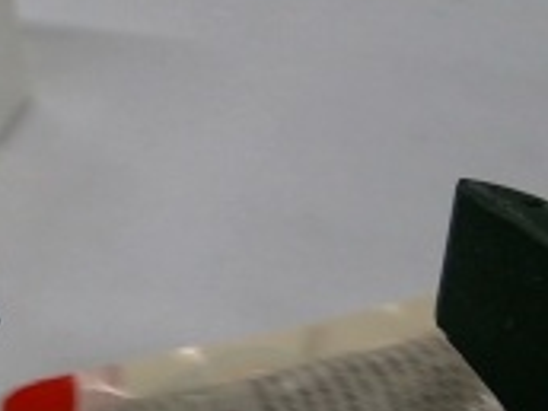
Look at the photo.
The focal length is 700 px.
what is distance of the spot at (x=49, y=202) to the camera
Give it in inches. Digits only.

8.6

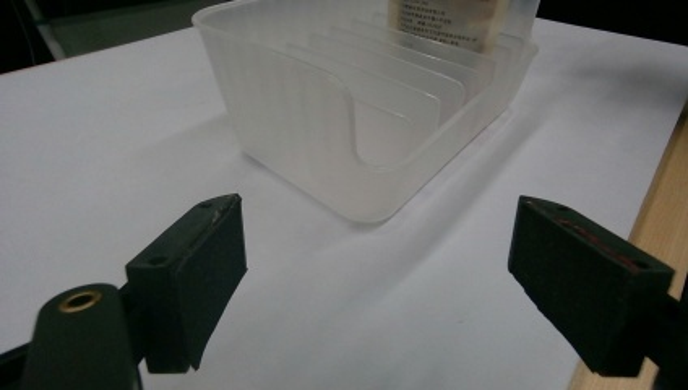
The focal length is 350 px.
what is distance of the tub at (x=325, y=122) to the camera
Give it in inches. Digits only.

6.6

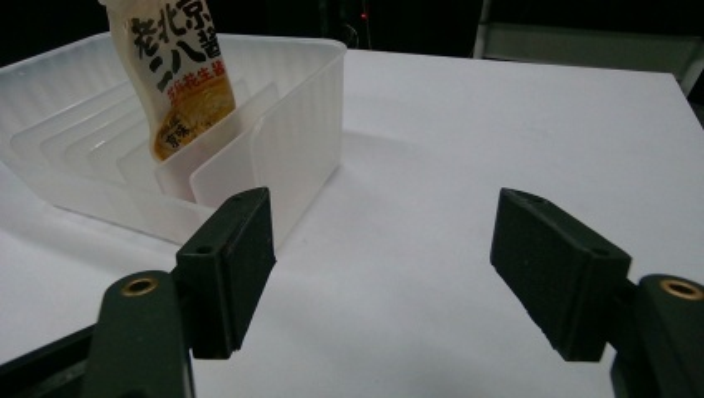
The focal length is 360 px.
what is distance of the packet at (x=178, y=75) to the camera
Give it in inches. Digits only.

7.8

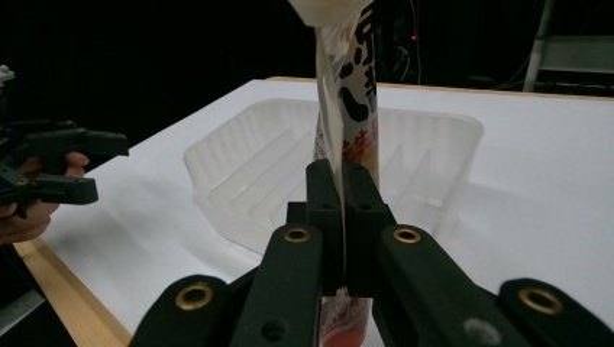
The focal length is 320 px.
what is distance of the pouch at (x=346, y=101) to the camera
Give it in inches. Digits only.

3.8

